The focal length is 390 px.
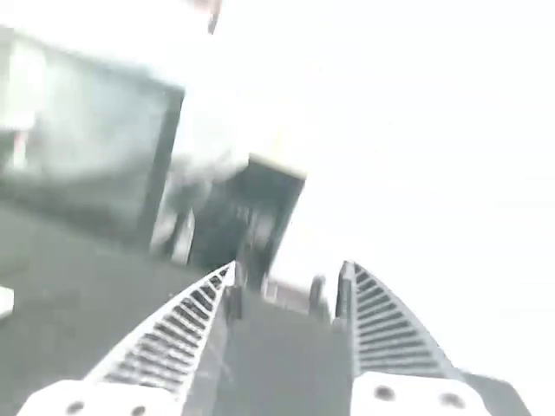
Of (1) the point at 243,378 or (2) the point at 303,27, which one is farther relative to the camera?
(2) the point at 303,27

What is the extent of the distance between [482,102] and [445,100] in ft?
0.438

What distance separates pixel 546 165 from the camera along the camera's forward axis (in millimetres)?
1475

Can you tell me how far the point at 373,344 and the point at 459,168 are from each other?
1589mm

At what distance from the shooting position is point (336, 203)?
1581mm

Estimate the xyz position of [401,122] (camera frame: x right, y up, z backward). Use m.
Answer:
(0.490, 0.304, -1.506)

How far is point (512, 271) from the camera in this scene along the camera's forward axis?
1.550 m

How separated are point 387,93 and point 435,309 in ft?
2.936

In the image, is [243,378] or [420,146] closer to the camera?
[243,378]

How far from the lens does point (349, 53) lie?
148.4 centimetres

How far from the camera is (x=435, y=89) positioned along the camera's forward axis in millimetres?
1476

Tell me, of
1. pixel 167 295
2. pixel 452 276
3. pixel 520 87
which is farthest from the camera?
pixel 452 276

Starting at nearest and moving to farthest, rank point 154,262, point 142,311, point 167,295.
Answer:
point 142,311
point 167,295
point 154,262

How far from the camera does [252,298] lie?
560mm

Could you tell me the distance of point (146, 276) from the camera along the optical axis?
517 millimetres

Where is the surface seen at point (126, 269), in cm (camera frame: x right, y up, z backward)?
(-19.1, -8.9, -51.6)

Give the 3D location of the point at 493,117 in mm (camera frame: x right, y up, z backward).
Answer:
(822, 315, -1469)

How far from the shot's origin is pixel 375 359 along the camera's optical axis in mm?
86

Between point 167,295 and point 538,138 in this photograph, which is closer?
point 167,295

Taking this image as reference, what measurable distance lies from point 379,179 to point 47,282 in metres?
1.310

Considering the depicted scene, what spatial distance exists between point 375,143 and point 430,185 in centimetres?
26.8

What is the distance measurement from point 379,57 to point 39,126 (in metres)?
1.218

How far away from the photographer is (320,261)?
64.32 inches
